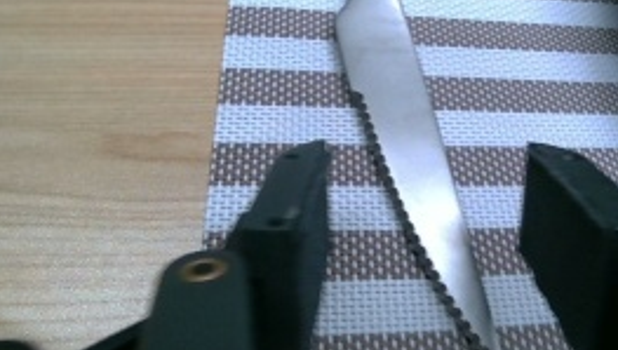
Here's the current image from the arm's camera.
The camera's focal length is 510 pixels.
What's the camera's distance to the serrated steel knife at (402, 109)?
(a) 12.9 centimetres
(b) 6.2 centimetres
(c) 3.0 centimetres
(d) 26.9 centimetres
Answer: a
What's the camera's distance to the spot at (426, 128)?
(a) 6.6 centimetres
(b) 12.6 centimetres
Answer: b
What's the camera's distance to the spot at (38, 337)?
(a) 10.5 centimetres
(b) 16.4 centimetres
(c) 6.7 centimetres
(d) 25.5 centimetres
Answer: a
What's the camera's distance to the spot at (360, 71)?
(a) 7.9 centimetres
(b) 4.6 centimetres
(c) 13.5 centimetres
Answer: c
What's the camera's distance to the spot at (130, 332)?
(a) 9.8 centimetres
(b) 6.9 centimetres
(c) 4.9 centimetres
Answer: b
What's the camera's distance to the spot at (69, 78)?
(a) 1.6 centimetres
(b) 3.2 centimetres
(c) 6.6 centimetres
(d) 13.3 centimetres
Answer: d
